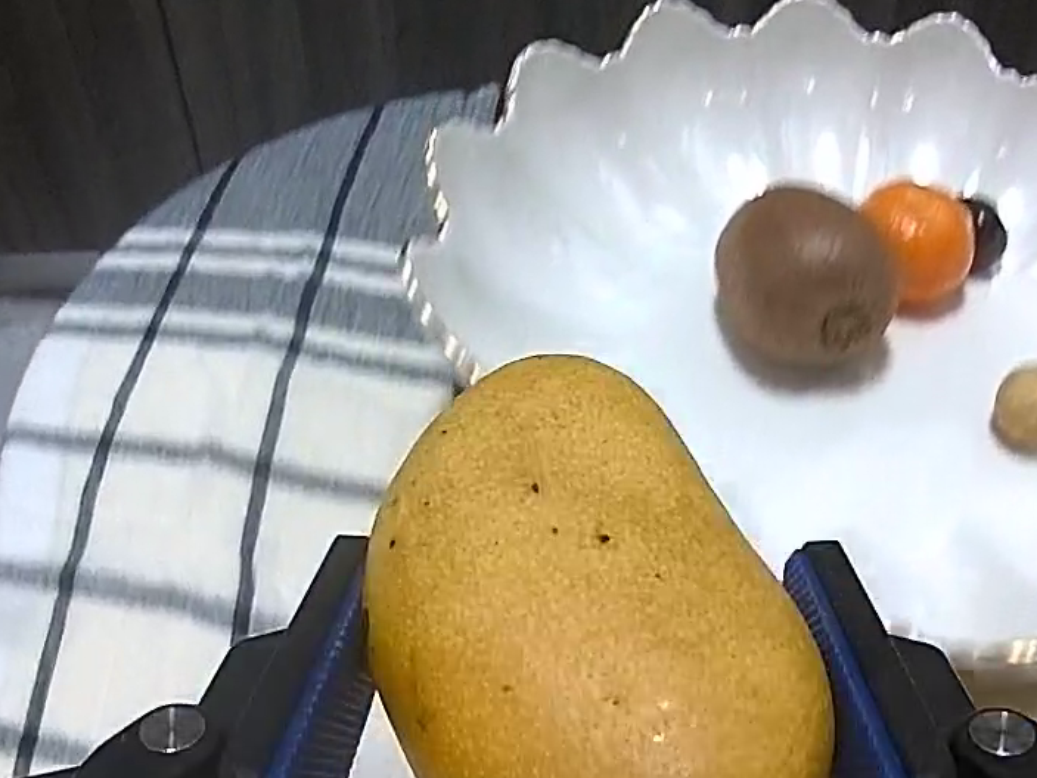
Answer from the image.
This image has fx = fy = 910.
(1) If the robot shifts sideways to the camera's left, does it go away from or toward the kiwi at x=804, y=266?
Solution: away from
(2) The small orange at x=928, y=226 would vanish from the frame earliest under a pan in which direction, left or right?
Solution: left
(3) To tow the kiwi at x=804, y=266 toward the nearer side edge of the picture, do you pull it left?
Solution: no
